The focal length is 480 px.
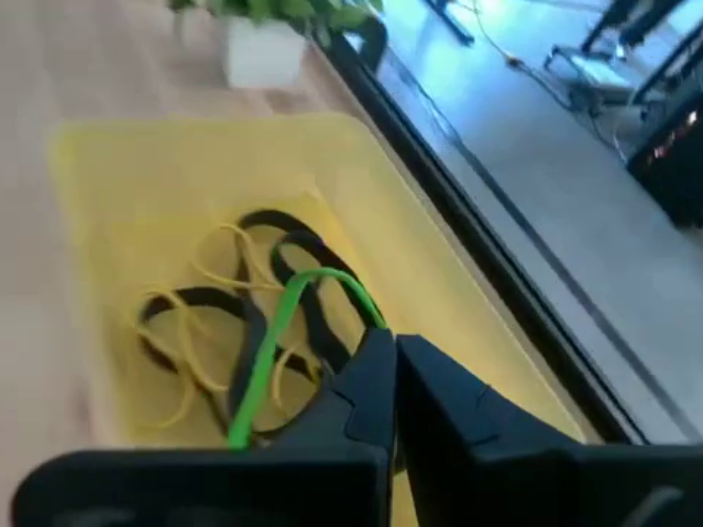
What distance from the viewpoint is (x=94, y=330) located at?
9.56 inches

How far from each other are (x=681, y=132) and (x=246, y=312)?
2.599 meters

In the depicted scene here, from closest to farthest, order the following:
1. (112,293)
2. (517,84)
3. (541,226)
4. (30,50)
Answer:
(112,293) < (30,50) < (541,226) < (517,84)

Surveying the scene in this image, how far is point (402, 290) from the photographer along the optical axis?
31.7 cm

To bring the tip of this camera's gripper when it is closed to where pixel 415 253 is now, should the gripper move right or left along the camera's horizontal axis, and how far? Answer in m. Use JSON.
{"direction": "right", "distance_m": 0.030}

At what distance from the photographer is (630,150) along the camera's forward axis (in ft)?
8.525

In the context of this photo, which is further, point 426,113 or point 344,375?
point 426,113

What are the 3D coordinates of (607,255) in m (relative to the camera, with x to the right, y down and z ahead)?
(1.073, -0.034, 1.971)

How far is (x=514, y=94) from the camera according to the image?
2666 mm

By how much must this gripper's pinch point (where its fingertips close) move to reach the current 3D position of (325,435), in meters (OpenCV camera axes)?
(-0.015, 0.003, -0.049)

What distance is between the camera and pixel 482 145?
2209 millimetres

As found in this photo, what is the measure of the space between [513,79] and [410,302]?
9.343ft

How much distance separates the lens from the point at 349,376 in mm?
79

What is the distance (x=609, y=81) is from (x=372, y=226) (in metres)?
3.043

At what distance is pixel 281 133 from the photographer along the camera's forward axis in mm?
306

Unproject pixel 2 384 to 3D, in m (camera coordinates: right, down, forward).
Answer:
(-0.159, 0.055, 0.215)

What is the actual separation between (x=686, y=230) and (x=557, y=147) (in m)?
0.745

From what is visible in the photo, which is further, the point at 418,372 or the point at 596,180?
the point at 596,180

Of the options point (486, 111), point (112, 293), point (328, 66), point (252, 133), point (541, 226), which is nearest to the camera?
point (112, 293)

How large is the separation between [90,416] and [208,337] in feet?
0.219

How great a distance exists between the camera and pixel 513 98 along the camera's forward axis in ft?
8.592

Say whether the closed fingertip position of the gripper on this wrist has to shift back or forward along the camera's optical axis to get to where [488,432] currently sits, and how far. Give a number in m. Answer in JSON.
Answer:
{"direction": "back", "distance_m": 0.048}

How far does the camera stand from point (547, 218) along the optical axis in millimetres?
2003

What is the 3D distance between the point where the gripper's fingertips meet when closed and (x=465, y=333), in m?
0.194

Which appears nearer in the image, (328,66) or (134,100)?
(134,100)

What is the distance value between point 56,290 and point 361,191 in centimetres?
19.5

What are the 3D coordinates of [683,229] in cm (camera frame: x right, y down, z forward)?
(163.5, -17.0, 230.1)
